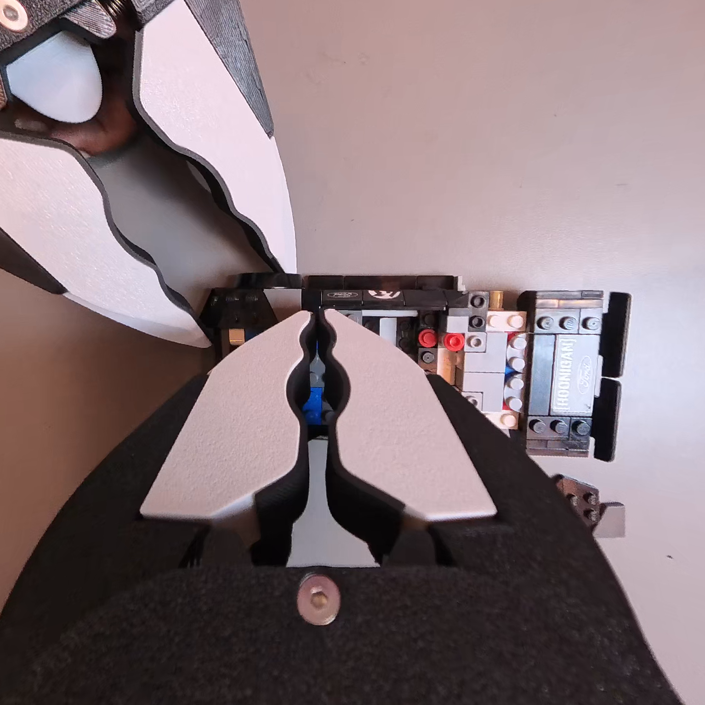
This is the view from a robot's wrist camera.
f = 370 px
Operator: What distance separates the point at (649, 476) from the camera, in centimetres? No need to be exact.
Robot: I'd say 19 cm.
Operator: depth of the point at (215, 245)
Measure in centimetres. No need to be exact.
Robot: 16 cm or so.
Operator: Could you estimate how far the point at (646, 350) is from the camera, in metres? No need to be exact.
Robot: Roughly 0.18 m.
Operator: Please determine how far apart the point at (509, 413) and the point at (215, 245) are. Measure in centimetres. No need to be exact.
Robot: They're about 15 cm apart.
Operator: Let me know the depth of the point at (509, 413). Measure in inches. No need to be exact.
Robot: Approximately 6 in.
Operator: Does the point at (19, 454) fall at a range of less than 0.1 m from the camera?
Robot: no
